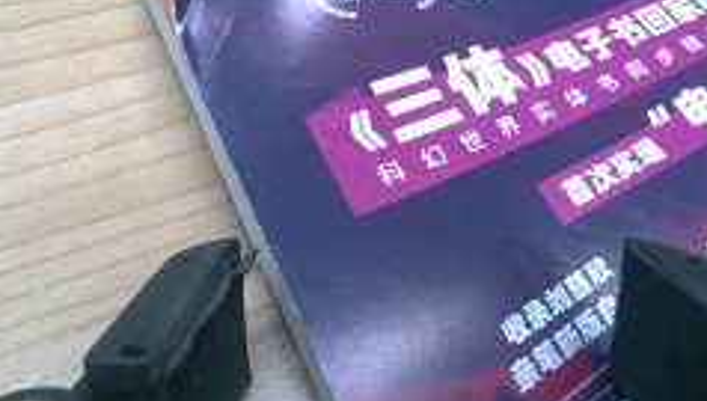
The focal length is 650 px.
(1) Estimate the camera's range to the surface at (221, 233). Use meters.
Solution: 0.121 meters.
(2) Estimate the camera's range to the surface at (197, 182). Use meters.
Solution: 0.127 meters.
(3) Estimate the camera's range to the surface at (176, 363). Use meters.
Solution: 0.065 meters.
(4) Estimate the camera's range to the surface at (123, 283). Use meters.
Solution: 0.113 meters.
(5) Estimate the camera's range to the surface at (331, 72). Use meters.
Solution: 0.132 meters.
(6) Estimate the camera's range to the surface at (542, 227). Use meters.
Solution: 0.118 meters.
